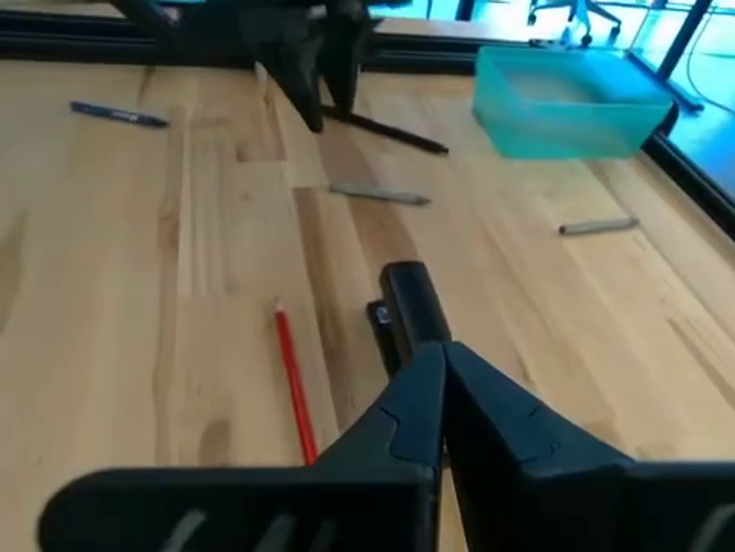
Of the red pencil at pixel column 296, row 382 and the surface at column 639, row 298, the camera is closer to the red pencil at pixel column 296, row 382.
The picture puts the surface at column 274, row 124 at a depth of 0.488 metres.
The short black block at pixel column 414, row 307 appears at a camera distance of 0.286 metres.
